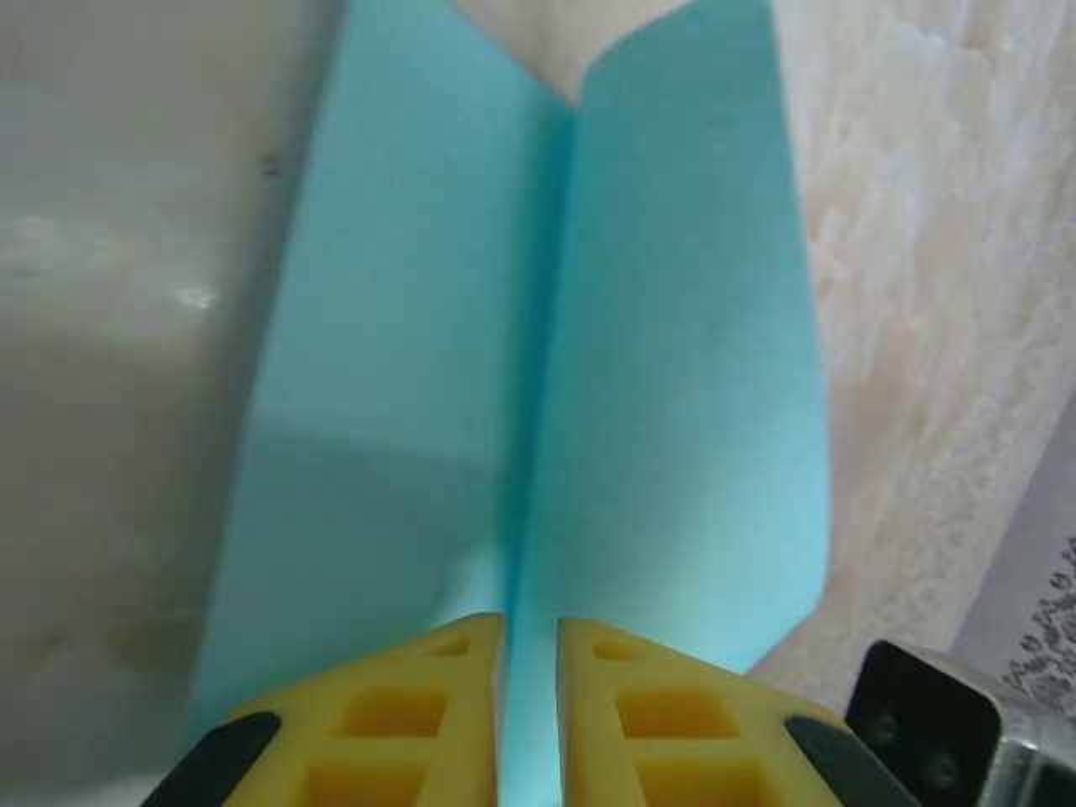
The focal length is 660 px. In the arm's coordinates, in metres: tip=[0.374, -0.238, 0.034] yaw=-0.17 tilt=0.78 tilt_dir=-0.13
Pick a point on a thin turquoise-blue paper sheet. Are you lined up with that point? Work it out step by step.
Thin turquoise-blue paper sheet: pixel (540, 402)
Going straight down, the gripper lands at: (516, 638)
Error right in the picture ~ 0.016 m
Error up in the picture ~ 0.028 m
Picture right, in the arm's axes = (cos(yaw), sin(yaw)) = (cos(-0.17), sin(-0.17)) = (0.986, -0.169)
Picture up, in the arm's axes = (-sin(yaw), cos(yaw)) = (0.169, 0.986)
Move = error right * picture right + error up * picture up = 0.016 * (0.986, -0.169) + 0.028 * (0.169, 0.986) = (0.021, 0.025) m
Target = tip + move = (0.374, -0.238) + (0.021, 0.025) = (0.395, -0.213) m
Distance to move = sqrt(0.021**2 + 0.025**2) = 0.033 m
Lined up (within 0.02 m)? 0.033 >= 0.02, so no
